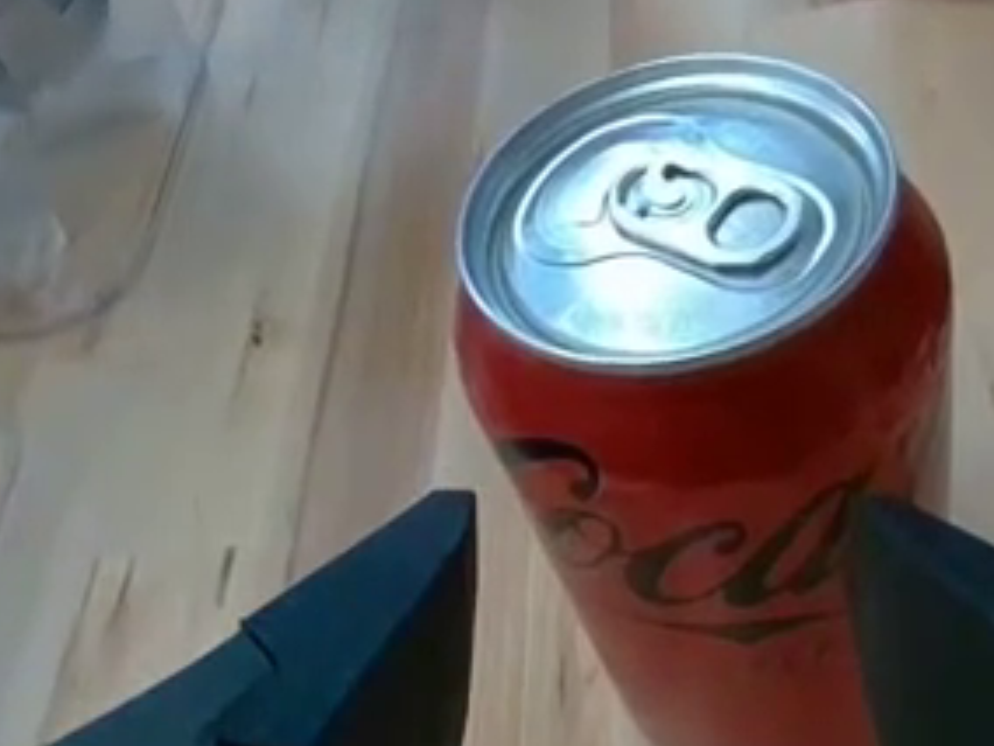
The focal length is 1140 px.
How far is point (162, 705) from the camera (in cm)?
6.4
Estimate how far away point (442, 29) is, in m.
0.401
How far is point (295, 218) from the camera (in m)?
0.350
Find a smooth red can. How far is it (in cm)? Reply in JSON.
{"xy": [708, 397], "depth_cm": 12.4}
